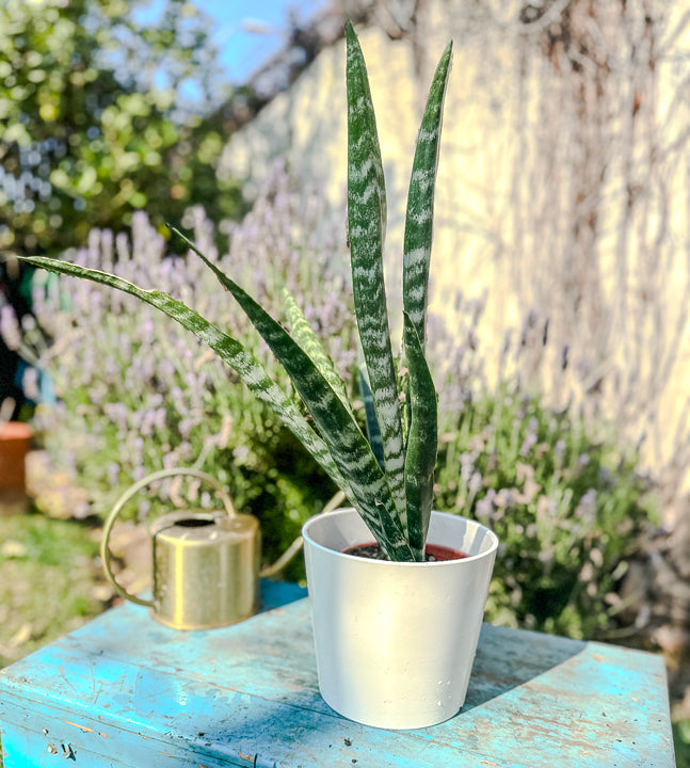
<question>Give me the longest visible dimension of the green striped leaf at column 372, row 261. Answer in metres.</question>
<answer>That's around 0.370 m.</answer>
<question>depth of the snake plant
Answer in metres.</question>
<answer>Somewhere near 0.705 m.</answer>
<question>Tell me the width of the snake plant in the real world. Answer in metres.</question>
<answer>0.301 m or so.</answer>
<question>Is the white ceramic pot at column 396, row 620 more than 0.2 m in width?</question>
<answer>No</answer>
